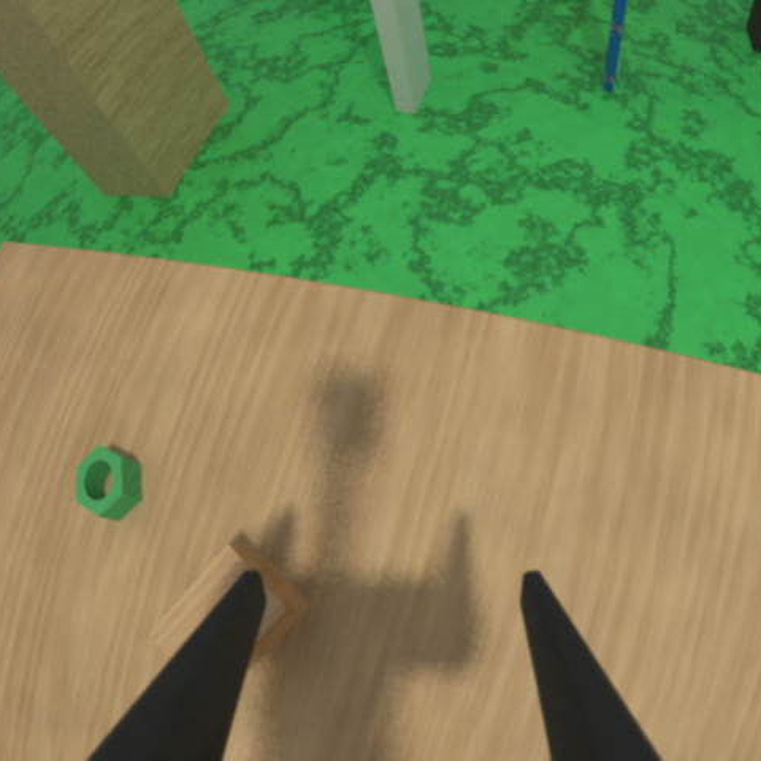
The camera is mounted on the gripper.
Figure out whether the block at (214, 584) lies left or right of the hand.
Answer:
I'm going with left.
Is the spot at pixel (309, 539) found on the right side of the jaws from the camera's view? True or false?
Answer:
false
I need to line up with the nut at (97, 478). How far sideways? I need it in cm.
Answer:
Roughly 19.2 cm left for the nut at (97, 478).
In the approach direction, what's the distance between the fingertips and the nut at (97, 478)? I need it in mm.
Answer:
Roughly 127 mm.
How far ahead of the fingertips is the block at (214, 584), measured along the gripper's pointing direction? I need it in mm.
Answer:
Around 64 mm forward.
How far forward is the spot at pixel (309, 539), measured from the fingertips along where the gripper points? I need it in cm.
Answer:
The spot at pixel (309, 539) is 10.2 cm ahead.
